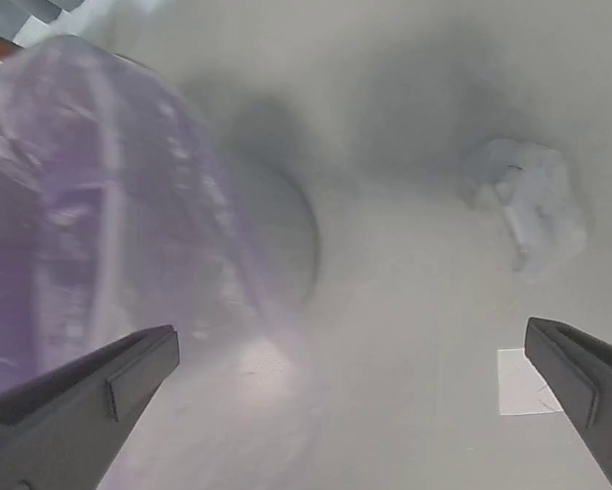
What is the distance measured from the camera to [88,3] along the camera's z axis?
57.1 centimetres

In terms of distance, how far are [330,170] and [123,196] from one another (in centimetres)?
24.0

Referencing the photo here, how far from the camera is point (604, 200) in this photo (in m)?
0.243

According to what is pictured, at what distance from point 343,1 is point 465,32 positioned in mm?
140

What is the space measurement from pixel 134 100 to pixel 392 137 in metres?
0.235

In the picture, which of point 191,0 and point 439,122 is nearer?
point 439,122

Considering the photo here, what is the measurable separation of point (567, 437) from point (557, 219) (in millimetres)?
181

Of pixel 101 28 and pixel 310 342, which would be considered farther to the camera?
pixel 101 28

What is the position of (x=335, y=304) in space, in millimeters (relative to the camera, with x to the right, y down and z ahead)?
(25, 54, 346)

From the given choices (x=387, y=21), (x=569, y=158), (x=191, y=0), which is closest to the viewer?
(x=569, y=158)

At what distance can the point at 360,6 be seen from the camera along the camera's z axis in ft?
1.104

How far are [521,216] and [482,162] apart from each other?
0.283 ft

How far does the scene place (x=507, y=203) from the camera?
8.17 inches

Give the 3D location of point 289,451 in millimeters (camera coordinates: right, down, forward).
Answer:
(-19, 202, 364)

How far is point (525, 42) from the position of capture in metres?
0.265

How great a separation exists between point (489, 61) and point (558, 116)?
3.12 inches

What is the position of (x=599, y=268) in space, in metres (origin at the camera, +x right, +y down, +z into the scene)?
(0.225, 0.030, 0.247)

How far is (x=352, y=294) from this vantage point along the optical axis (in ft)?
1.113

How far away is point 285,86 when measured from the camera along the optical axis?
14.74 inches

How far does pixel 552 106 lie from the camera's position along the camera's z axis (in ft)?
0.847

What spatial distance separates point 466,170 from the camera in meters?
0.291

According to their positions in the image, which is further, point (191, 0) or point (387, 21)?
point (191, 0)

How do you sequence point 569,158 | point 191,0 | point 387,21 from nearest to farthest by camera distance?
1. point 569,158
2. point 387,21
3. point 191,0
